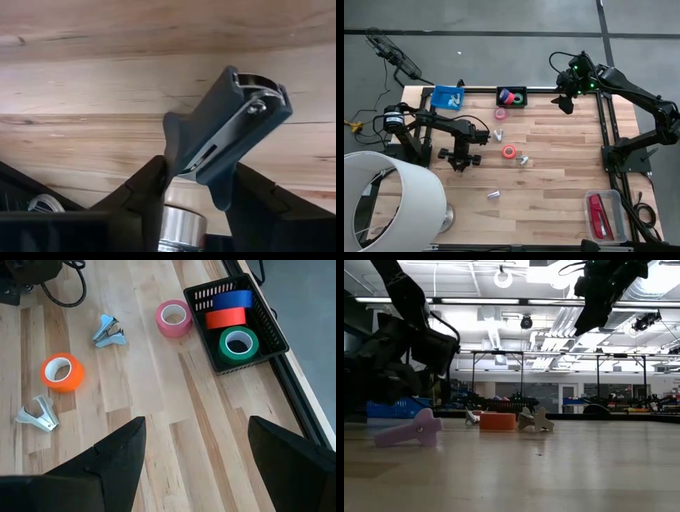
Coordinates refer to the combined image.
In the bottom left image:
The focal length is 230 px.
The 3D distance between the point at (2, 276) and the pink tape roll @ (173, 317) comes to 27.8 cm.
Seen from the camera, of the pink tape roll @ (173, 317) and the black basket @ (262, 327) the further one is the pink tape roll.
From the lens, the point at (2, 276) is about 36.4 cm away.
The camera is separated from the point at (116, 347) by 40.0 cm.
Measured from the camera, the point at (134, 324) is 41.4 cm away.
